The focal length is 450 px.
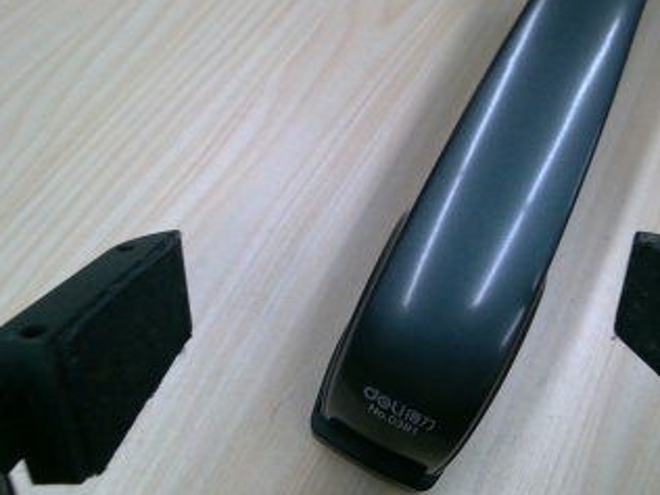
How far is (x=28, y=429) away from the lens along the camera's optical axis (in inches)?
2.54

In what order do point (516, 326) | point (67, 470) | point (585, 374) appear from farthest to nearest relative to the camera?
point (585, 374), point (516, 326), point (67, 470)

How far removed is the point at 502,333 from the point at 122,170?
7.01 inches

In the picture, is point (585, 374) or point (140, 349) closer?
point (140, 349)

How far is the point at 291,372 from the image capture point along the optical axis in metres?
0.172

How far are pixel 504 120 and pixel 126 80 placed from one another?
0.190m

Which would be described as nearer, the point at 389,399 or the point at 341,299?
the point at 389,399

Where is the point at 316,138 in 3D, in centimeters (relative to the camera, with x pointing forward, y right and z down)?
(21.3, -0.6, -5.1)

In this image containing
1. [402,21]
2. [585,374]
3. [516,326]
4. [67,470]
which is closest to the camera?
[67,470]

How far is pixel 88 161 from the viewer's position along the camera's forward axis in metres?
0.214

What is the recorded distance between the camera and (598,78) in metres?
0.121

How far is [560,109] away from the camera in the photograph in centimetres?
12.0

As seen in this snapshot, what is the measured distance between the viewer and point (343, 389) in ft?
0.408

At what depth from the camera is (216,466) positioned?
161mm

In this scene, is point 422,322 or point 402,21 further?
point 402,21

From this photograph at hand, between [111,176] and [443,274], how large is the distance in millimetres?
162

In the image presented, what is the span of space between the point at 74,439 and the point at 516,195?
10.7 cm

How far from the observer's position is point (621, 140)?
0.674 feet

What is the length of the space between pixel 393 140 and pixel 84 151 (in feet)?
0.462

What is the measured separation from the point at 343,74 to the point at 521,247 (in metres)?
0.150

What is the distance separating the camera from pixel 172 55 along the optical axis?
237 millimetres

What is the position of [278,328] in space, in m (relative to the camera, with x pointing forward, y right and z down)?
(0.178, -0.019, 0.032)

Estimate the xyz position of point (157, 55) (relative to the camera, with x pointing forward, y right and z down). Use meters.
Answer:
(0.238, -0.086, -0.097)
